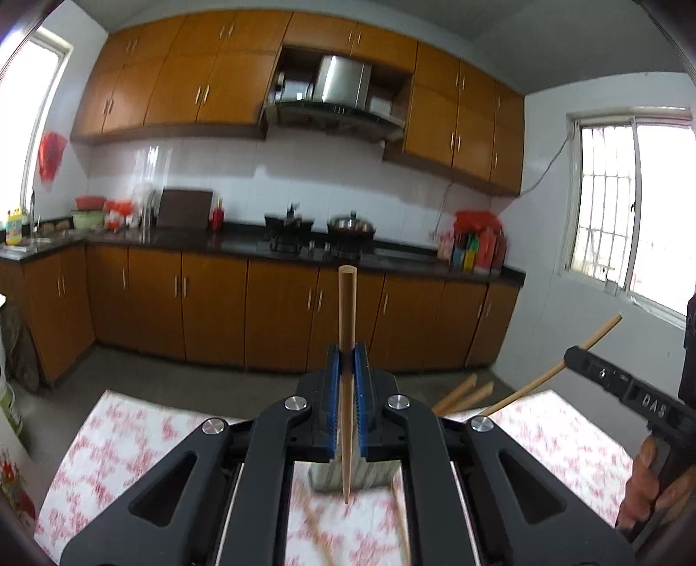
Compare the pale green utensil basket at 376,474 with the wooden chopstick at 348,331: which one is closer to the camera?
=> the wooden chopstick
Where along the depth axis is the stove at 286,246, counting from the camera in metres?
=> 1.52 m
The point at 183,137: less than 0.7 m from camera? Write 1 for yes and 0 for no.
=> 0
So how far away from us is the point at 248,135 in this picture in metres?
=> 1.53 m
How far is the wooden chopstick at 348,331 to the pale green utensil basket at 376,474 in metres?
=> 0.33 m
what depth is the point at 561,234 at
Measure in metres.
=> 1.43 m
